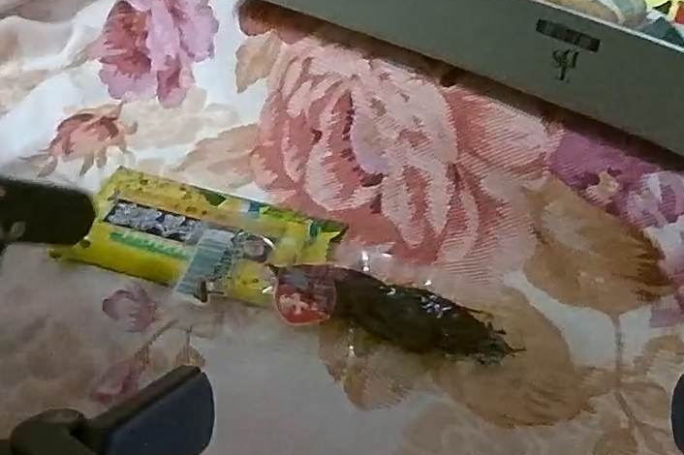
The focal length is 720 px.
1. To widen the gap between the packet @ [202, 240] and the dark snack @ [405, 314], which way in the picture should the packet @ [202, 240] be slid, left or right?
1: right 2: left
2
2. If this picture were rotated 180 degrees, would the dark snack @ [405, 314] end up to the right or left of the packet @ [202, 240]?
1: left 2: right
1
